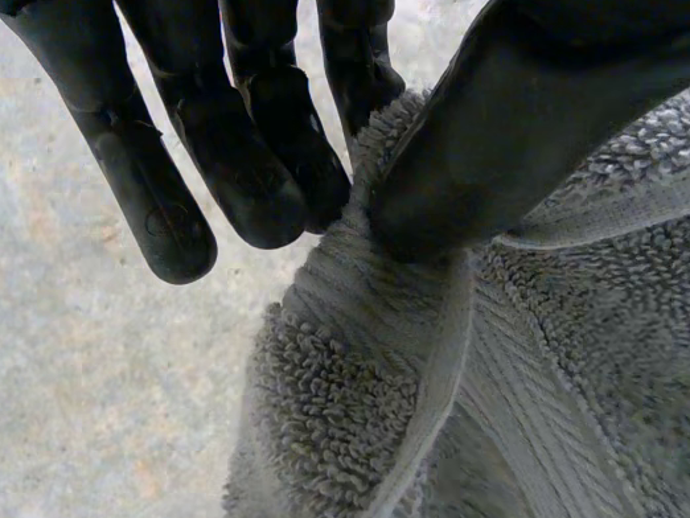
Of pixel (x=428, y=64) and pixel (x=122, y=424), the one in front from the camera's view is pixel (x=122, y=424).
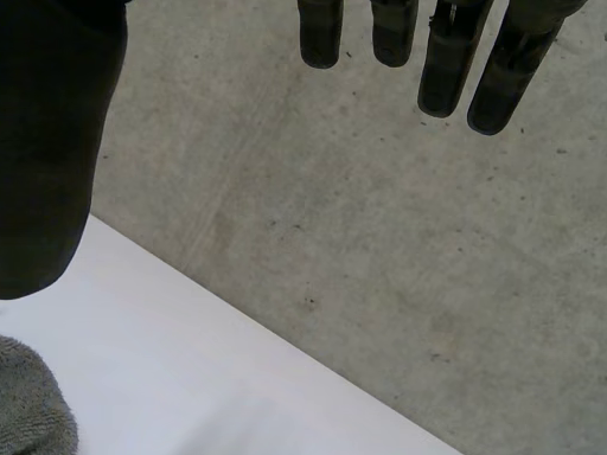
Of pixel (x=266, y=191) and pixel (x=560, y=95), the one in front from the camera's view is pixel (x=560, y=95).
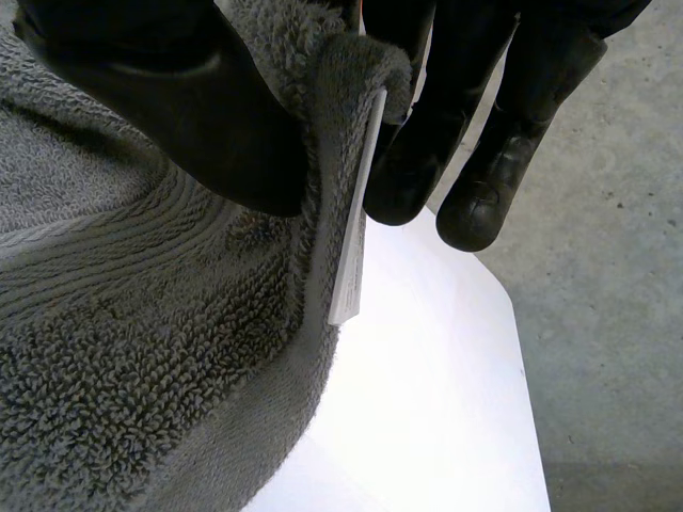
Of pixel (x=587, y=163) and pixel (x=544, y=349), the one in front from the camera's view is pixel (x=587, y=163).
